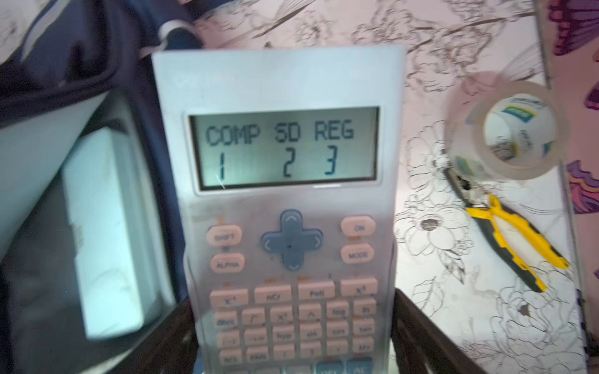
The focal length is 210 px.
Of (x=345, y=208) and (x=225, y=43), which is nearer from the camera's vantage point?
(x=345, y=208)

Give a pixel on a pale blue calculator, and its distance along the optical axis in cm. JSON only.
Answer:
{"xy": [282, 146], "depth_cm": 6.6}

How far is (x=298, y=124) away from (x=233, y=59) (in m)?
0.025

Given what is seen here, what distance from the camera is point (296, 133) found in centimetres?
6.5

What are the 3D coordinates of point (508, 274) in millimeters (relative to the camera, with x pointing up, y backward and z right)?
(-111, -271, 276)

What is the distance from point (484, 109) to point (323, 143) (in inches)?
10.68

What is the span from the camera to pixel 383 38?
0.953 ft

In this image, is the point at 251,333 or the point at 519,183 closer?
the point at 251,333

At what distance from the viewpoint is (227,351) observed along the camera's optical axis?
8.0 cm

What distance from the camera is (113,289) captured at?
0.187m

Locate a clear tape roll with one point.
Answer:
[508, 129]

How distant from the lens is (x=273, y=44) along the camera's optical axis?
29.8cm

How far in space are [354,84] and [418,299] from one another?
30.9 centimetres

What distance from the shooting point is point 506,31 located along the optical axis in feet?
0.925

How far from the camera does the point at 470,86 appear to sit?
0.924 feet

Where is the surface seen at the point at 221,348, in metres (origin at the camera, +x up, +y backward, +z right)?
(-0.059, -0.080, -0.027)

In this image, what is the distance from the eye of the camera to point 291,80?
6.2 cm

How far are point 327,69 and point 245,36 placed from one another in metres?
0.300
